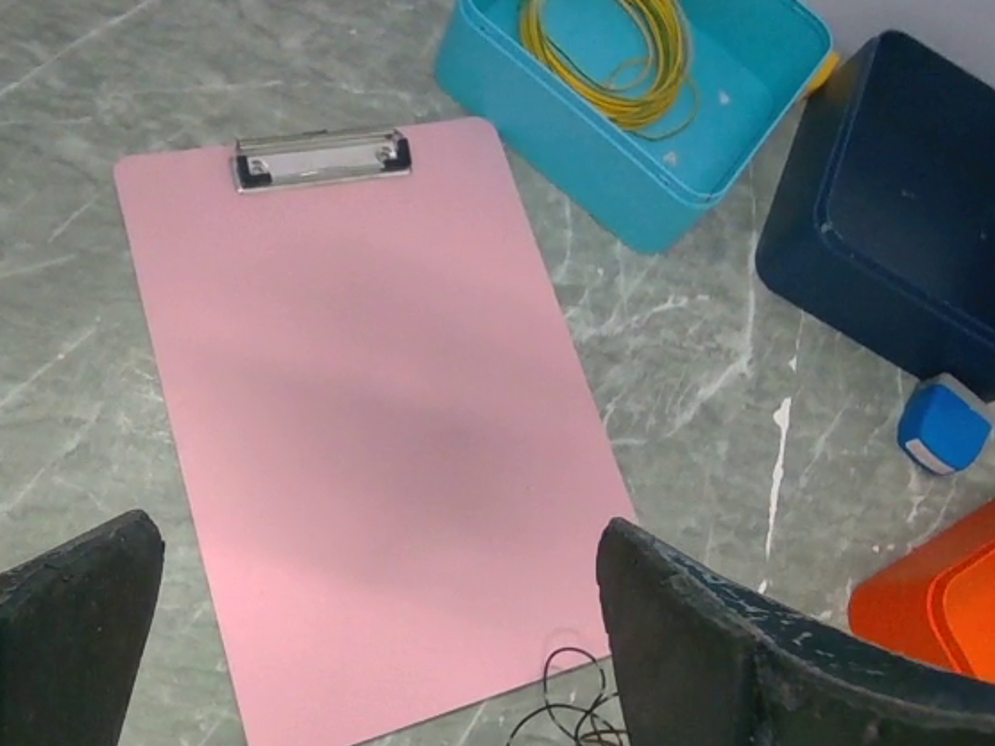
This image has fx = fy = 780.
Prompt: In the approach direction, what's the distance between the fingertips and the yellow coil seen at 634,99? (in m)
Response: Estimated 0.386 m.

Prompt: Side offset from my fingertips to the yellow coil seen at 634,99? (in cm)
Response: About 14.4 cm to the right, I think.

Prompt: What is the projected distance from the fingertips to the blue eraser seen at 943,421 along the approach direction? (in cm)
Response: 21.5 cm more.

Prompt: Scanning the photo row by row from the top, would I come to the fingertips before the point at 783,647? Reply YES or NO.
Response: YES.

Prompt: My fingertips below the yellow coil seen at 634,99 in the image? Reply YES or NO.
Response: YES.

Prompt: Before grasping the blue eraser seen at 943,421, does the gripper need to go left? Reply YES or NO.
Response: NO

